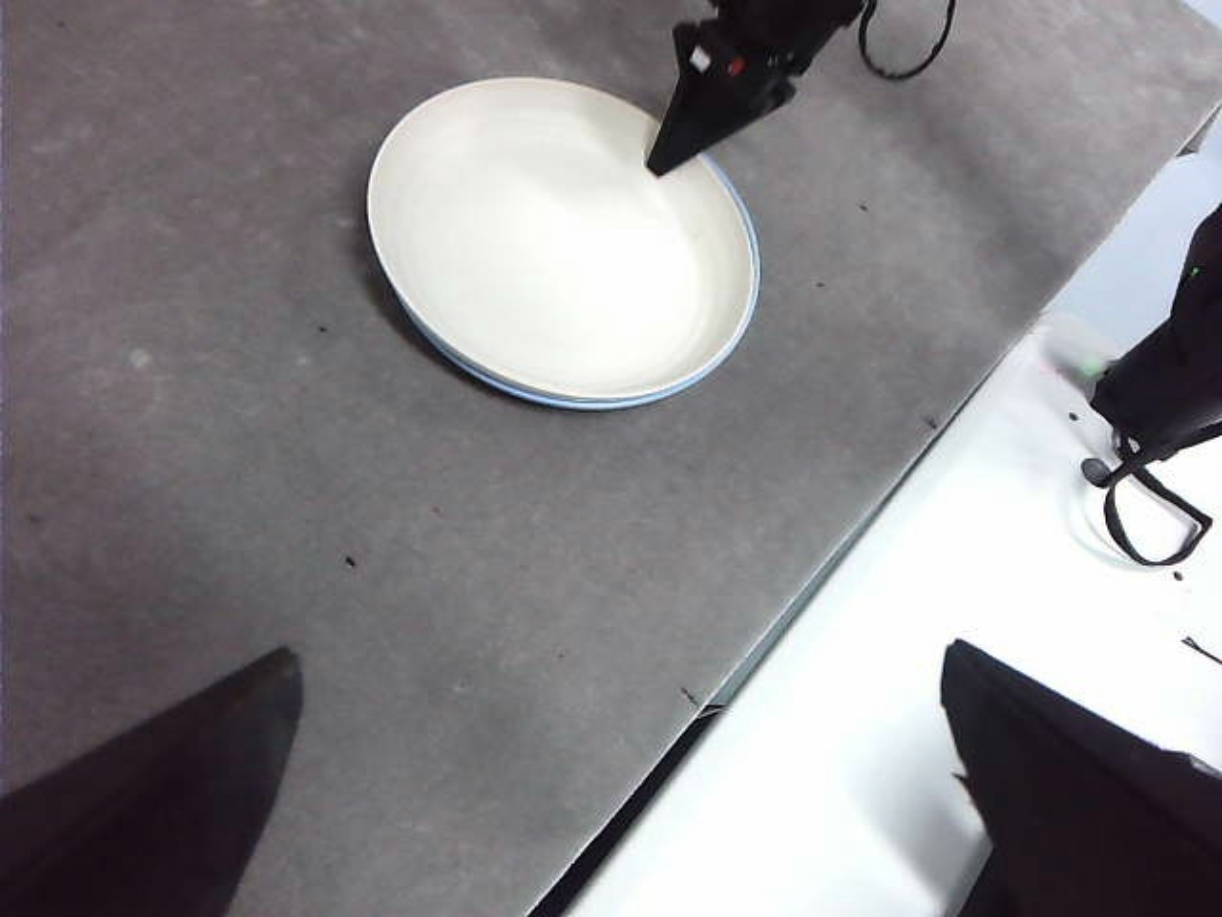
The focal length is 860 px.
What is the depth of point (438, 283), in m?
0.445
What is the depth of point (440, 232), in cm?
46.0
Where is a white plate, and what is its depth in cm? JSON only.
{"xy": [583, 281], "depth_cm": 46.9}
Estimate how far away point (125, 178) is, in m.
0.435
